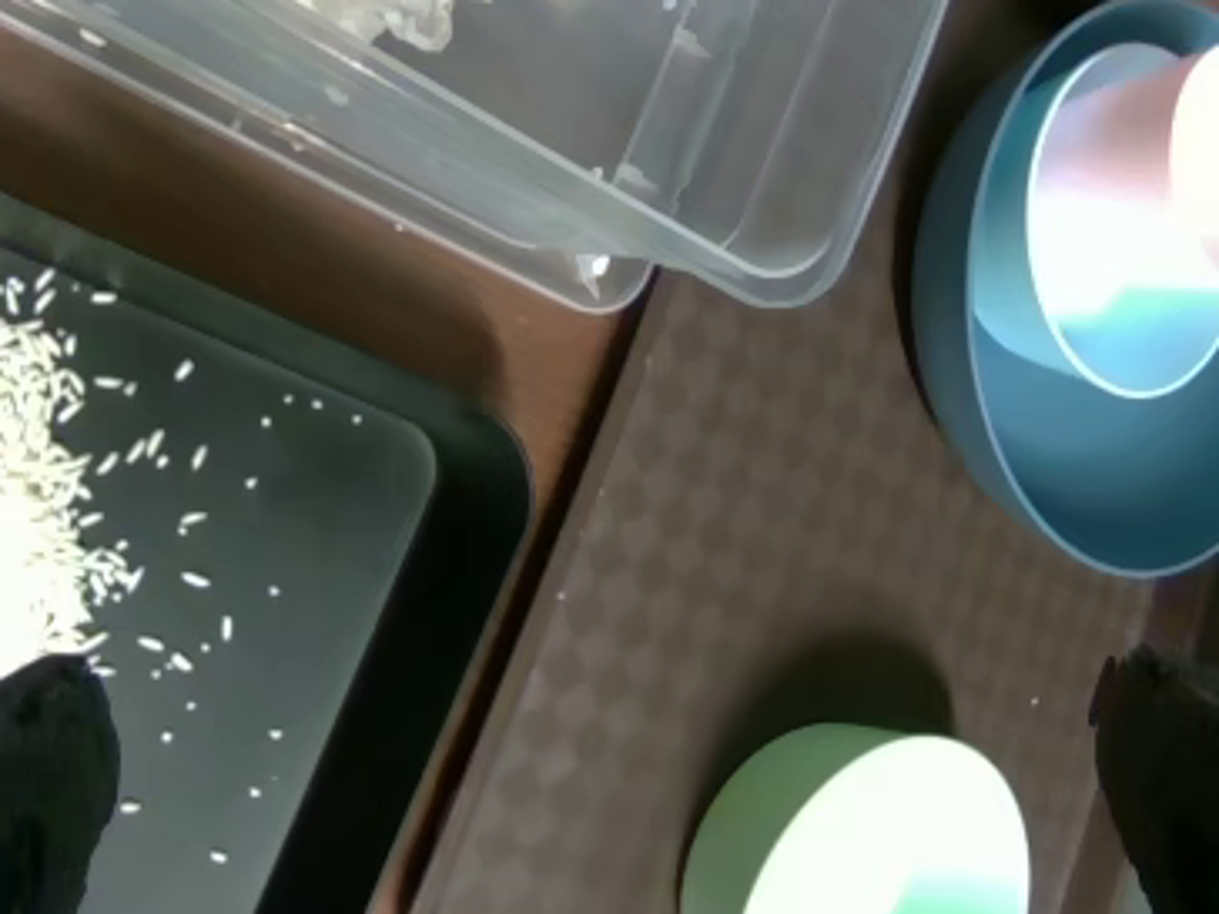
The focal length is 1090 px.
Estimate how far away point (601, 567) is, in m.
0.327
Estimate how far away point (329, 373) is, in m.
0.282
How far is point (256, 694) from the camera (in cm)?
27.8
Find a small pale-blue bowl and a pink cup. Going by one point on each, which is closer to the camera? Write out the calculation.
Small pale-blue bowl: at (1136, 477), depth ~ 41.2 cm
Pink cup: at (1180, 175), depth ~ 31.1 cm
Compare the depths: 31.1 < 41.2
Closer: pink cup
